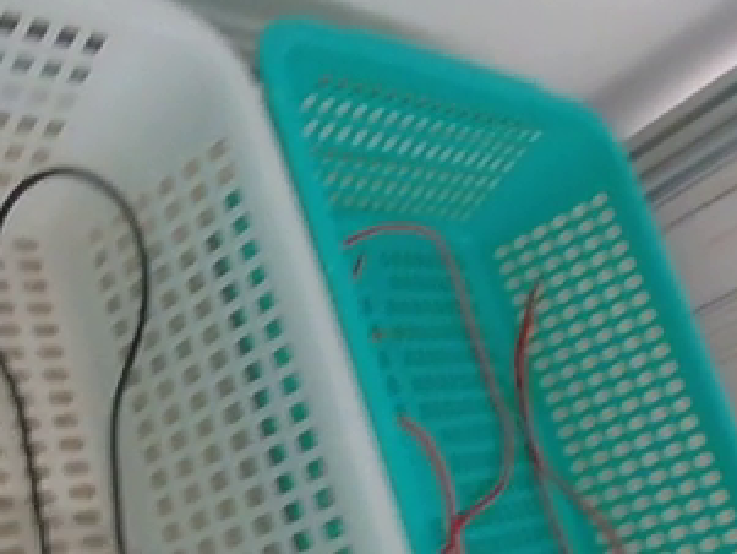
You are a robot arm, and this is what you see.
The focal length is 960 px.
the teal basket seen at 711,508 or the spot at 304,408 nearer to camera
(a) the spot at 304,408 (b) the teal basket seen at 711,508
(a)

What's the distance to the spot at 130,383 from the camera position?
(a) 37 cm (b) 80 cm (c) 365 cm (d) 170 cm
(a)

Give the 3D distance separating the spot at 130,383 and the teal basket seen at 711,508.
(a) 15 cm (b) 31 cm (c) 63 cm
(b)

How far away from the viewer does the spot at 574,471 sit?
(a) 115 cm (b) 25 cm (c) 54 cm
(c)

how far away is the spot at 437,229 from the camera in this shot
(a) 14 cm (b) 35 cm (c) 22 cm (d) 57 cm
(d)

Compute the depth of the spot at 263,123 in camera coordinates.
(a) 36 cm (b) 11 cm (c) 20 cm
(a)

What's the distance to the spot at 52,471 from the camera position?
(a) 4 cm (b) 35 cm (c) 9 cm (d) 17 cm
(b)

